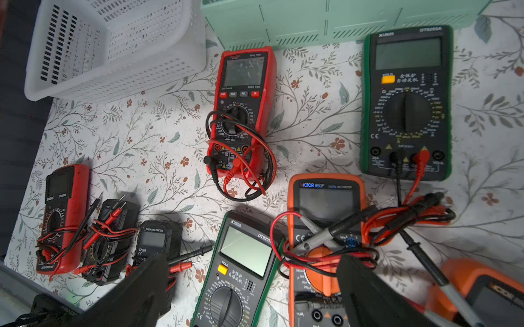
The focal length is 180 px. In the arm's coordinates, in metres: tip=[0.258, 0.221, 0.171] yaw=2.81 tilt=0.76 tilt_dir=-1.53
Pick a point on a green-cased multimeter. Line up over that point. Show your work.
Green-cased multimeter: at (406, 56)
Going straight down, the gripper lands at: (291, 233)
Gap right in the picture ≈ 0.145 m
Gap up in the picture ≈ 0.197 m
Picture right, in the arm's axes = (cos(yaw), sin(yaw)) = (cos(2.81), sin(2.81)) = (-0.946, 0.326)
Picture up, in the arm's axes = (-sin(yaw), cos(yaw)) = (-0.326, -0.946)
Move = gap right × picture right + gap up × picture up = 0.145 × (-0.946, 0.326) + 0.197 × (-0.326, -0.946) = (-0.201, -0.139) m
New position = tip + move = (0.258, 0.221) + (-0.201, -0.139) = (0.057, 0.082) m
Length of the move = √((-0.201)² + (-0.139)²) = 0.244 m
Lined up before moving (within 0.02 m)? 0.244 ≥ 0.02, so no
